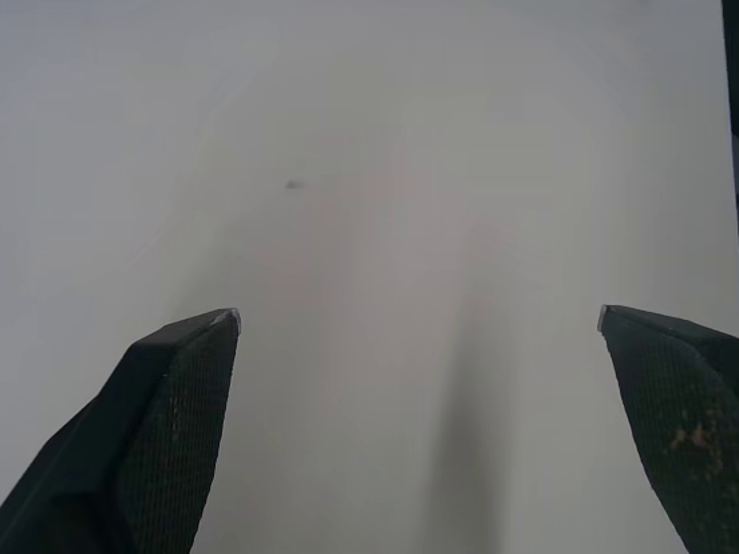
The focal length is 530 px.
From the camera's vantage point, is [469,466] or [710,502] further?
[469,466]

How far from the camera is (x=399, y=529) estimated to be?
13.4 centimetres

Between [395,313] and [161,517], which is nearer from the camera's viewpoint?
[161,517]

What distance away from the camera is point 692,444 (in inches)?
2.80

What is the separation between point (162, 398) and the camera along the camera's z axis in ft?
0.219

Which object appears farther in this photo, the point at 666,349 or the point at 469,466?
the point at 469,466

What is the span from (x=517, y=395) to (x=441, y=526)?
0.147 feet

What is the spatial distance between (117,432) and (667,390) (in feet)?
0.247

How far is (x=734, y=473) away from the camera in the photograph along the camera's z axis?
0.063 m

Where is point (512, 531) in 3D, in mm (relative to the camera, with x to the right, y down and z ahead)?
(38, 68, 139)

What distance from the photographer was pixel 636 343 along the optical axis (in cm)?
8.8

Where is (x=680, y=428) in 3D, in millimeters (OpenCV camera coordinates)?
(44, 22, 74)

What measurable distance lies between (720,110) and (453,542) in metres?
0.236

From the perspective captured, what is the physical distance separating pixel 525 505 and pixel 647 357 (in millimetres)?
77

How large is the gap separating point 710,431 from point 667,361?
0.013m

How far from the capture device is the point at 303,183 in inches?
7.26

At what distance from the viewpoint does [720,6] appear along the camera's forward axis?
0.949ft

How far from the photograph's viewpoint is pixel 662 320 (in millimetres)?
87

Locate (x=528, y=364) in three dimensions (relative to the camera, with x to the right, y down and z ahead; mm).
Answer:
(49, 27, 164)

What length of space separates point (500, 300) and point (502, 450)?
0.159ft

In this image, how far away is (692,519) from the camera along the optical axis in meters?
0.071
